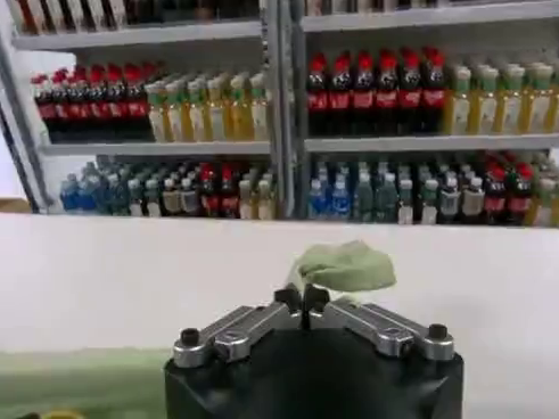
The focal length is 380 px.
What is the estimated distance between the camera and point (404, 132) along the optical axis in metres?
1.188

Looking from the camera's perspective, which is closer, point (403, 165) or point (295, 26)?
point (295, 26)

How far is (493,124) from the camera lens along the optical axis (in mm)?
1123

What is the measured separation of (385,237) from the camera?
19.99 inches

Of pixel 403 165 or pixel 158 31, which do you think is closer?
pixel 158 31

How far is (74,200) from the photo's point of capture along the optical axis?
1466 mm

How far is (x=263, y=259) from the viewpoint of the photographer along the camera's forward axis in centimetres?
48.0

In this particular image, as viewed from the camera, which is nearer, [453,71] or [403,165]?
[453,71]

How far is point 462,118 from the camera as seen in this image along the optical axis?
3.699 ft

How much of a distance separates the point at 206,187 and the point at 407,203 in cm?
69.7

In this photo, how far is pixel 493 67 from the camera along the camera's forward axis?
1117 mm

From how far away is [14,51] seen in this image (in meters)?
1.967

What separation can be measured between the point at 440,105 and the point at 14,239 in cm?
111.1

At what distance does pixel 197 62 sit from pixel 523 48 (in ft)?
3.932

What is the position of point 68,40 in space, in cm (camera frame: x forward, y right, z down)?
(125.5, -68.8, -55.1)

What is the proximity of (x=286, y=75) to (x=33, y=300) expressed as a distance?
0.865 m

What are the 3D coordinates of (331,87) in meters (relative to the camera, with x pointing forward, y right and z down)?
(1.172, 0.163, -0.379)

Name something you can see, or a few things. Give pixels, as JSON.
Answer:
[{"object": "shirt fabric", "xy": [345, 266]}]
